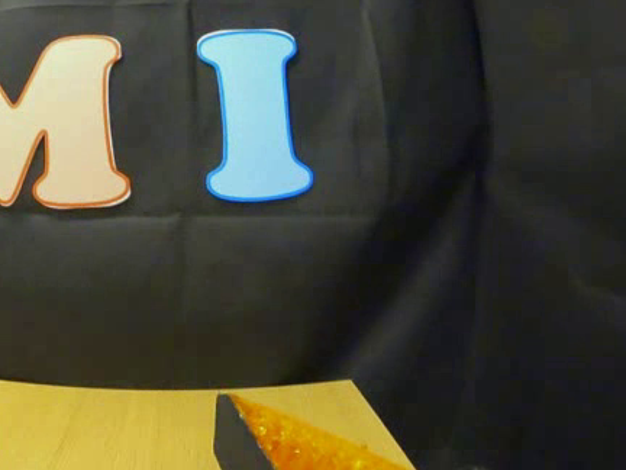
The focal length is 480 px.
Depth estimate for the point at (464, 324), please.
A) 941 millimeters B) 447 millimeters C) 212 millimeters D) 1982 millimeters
A) 941 millimeters
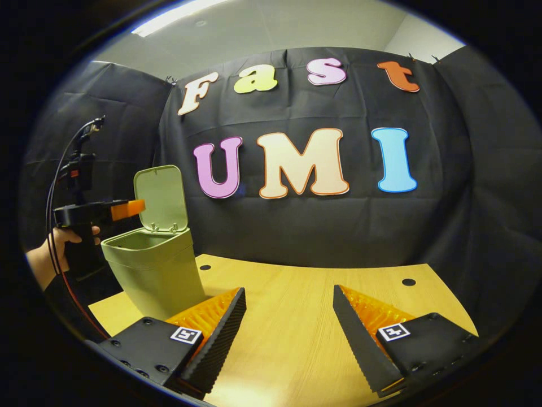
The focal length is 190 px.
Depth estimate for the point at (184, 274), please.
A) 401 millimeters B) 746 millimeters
A) 401 millimeters
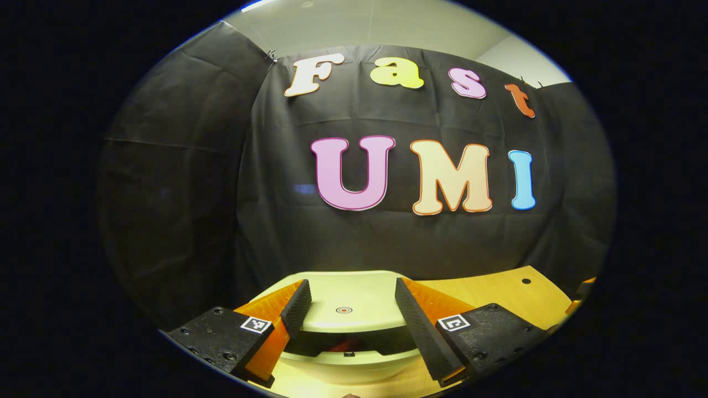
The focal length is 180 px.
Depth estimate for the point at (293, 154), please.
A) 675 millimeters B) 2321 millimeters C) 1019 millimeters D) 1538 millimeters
A) 675 millimeters
